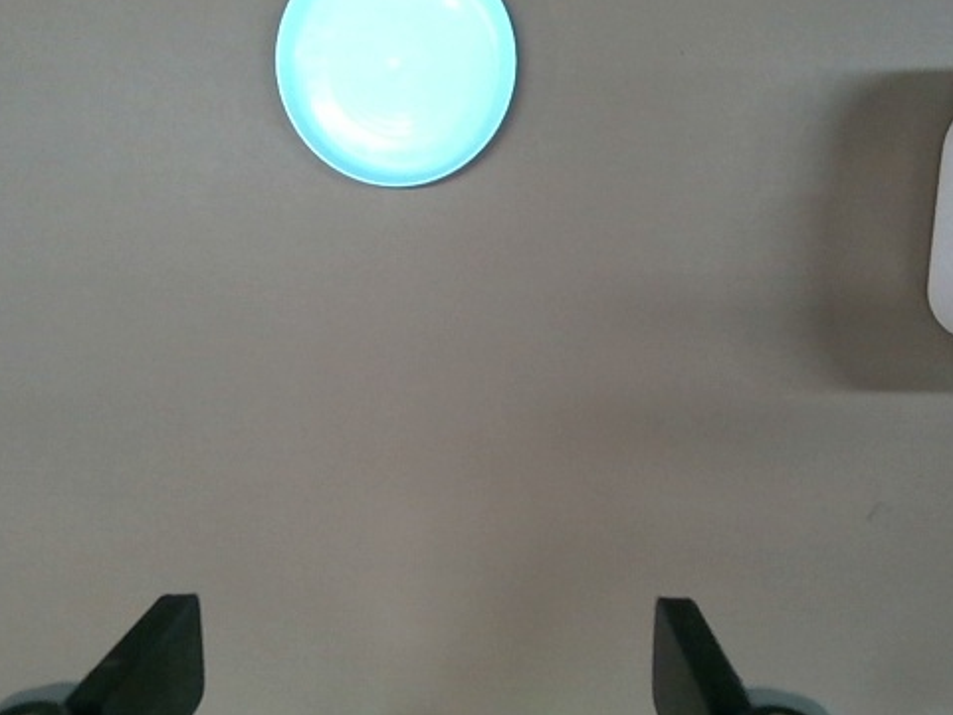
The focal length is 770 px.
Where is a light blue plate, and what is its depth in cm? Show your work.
Location: (397, 54)
Endpoints: (276, 59), (516, 59)
Apparent size = 516 - 276 = 240 px
True size ≈ 18.5 cm
Depth = focal length · true size / apparent size = 770 · 18.5 / 240 = 59.4 cm
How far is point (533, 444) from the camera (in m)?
0.661
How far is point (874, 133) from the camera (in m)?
0.602
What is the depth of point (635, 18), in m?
0.591
